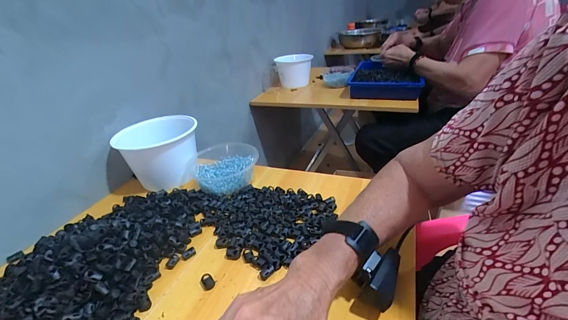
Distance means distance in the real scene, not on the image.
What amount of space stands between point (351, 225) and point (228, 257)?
19.2 cm

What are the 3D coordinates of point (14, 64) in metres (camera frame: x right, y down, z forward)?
(-0.415, -0.147, 0.426)

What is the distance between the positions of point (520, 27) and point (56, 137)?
109.8 cm

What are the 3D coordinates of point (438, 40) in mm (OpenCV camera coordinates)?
(623, -483, 1118)

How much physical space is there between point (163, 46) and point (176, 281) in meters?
0.581

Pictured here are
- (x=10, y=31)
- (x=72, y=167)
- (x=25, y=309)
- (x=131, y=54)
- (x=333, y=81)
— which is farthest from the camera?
(x=333, y=81)

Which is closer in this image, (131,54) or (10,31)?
(10,31)

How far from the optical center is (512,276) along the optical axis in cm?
22.3

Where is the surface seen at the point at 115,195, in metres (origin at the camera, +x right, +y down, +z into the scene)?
(-0.355, 0.074, 0.584)

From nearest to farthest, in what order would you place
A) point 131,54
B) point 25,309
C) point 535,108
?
point 535,108 < point 25,309 < point 131,54

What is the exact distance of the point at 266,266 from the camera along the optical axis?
0.377 metres

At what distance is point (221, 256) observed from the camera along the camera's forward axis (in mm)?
410

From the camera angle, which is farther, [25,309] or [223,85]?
[223,85]

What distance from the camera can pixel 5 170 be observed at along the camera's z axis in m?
0.436

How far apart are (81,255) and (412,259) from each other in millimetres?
440

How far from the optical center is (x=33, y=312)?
13.23 inches

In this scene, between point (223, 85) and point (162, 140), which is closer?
point (162, 140)

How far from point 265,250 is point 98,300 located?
0.215 m

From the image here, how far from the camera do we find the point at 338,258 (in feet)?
0.921

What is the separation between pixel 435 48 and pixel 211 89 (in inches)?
36.06

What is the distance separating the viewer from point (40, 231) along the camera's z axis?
0.475m

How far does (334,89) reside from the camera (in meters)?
1.106

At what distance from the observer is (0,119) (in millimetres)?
423
